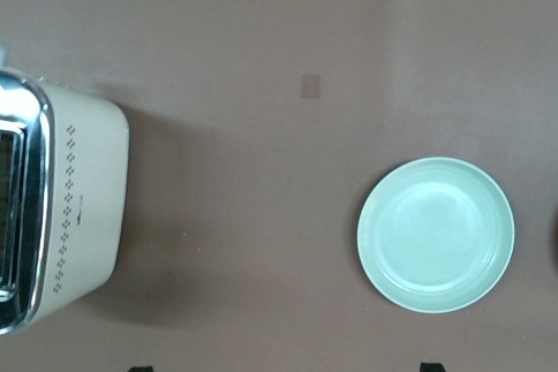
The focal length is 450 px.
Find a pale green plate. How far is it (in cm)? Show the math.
Pixel: (436, 224)
Opposite edges: (357, 234), (513, 234)
Apparent size = 513 - 357 = 156 px
Real size ≈ 19.8 cm
Distance = focal length · real size / apparent size = 450 · 19.8 / 156 = 57.1 cm
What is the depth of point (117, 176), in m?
0.533
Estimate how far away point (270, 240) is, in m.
0.585
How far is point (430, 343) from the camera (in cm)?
59.7
